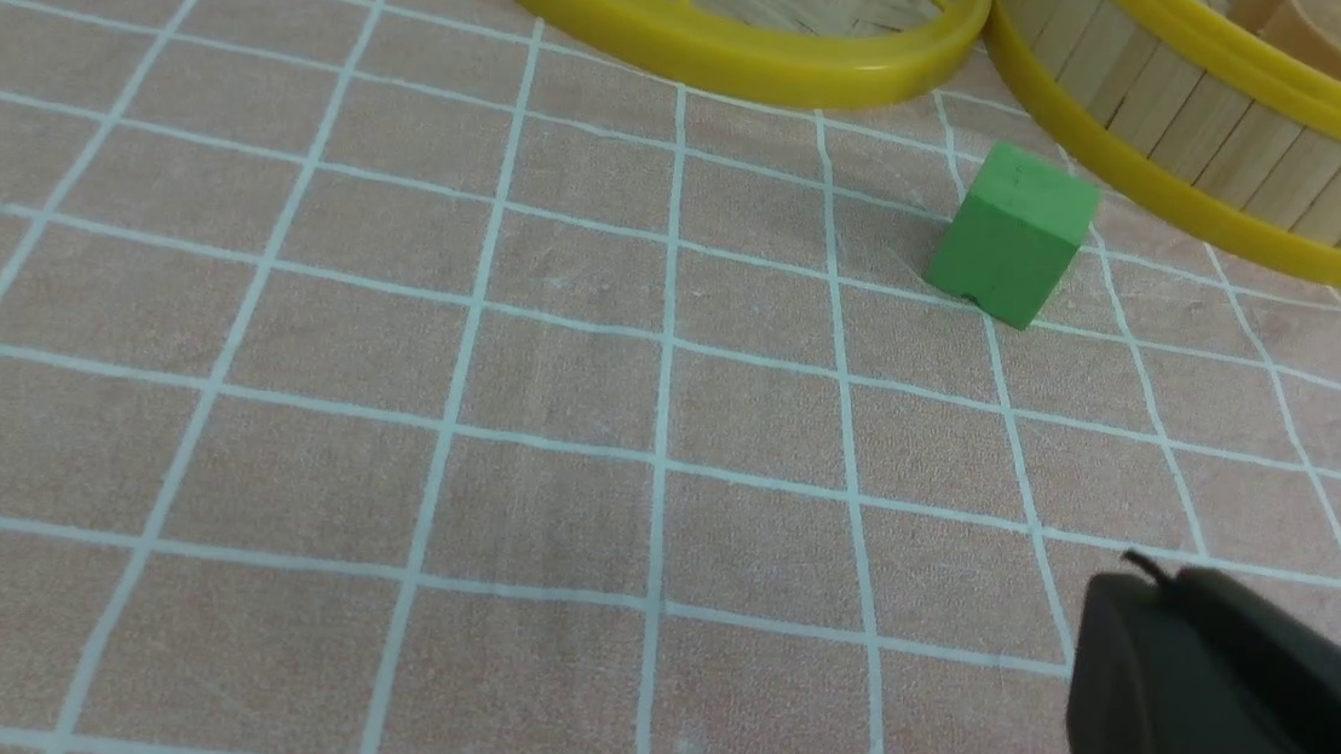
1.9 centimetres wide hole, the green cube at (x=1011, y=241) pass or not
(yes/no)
no
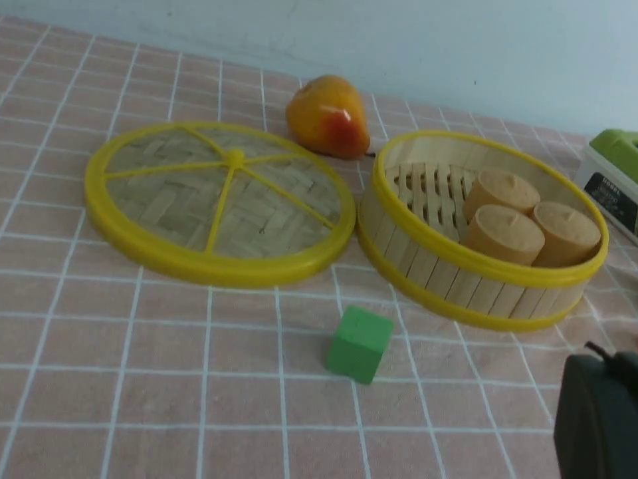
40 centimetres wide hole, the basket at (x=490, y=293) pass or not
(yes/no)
yes
